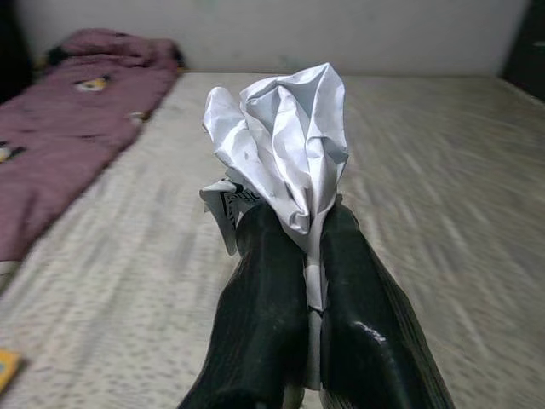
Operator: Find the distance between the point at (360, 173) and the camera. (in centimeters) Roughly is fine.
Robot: 78 centimeters.
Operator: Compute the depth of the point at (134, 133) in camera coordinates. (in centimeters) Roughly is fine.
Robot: 90 centimeters.
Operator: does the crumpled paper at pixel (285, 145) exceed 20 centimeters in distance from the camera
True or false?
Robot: False.
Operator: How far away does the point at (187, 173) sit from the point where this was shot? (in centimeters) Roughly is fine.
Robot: 77 centimeters.
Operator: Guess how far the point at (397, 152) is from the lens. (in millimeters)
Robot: 861 millimeters.
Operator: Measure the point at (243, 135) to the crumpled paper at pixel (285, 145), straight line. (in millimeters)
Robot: 12 millimeters.
